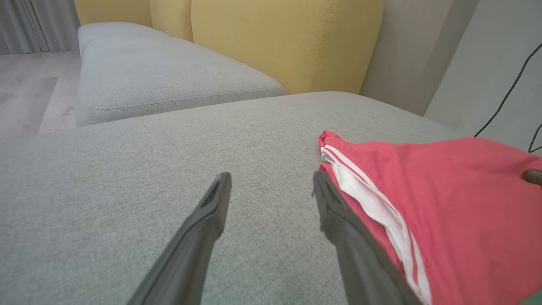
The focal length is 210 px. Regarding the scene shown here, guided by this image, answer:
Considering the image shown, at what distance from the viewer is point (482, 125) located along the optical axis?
0.724 m

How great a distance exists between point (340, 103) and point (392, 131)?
134 millimetres

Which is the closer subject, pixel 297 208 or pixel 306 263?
pixel 306 263

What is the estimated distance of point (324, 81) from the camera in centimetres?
67.7

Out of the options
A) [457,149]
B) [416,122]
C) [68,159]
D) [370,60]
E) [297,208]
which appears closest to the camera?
[297,208]

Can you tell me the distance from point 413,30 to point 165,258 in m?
0.887

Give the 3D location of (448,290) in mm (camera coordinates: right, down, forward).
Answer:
(111, 81, 123)

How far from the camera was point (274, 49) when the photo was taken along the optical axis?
73.8cm

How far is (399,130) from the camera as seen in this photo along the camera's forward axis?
33.5 centimetres

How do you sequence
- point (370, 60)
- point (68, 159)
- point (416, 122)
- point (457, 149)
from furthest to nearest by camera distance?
point (370, 60), point (416, 122), point (457, 149), point (68, 159)

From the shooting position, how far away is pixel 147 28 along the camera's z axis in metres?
1.554

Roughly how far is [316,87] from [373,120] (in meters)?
0.364

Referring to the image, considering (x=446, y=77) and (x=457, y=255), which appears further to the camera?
(x=446, y=77)

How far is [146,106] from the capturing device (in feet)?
1.464

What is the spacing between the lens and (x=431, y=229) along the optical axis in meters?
0.155

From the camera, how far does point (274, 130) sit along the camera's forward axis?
27.6cm

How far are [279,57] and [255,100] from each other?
402 mm

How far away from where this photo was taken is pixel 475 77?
714mm

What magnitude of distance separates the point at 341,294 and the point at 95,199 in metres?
0.188

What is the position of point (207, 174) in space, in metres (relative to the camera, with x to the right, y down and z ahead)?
(-0.059, 0.011, 0.191)

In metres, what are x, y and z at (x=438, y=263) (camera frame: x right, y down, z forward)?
(0.114, 0.069, 0.135)

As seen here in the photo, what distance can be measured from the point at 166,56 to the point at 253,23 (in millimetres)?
361

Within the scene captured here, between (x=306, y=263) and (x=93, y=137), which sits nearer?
(x=306, y=263)
